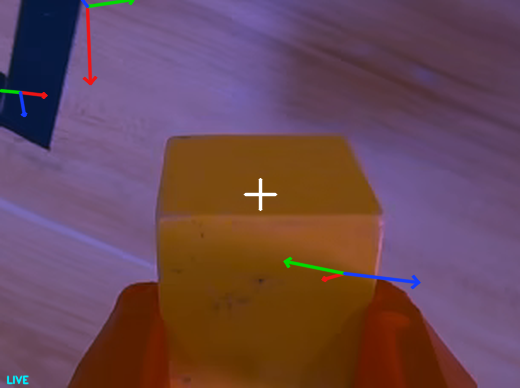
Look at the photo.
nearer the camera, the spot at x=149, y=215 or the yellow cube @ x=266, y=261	the yellow cube @ x=266, y=261
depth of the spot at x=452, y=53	198 mm
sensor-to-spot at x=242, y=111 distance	217 mm
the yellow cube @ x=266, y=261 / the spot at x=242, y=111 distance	103 mm
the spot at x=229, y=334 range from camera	128 mm
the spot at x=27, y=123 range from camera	233 mm
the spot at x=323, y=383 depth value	135 mm
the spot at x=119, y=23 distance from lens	213 mm
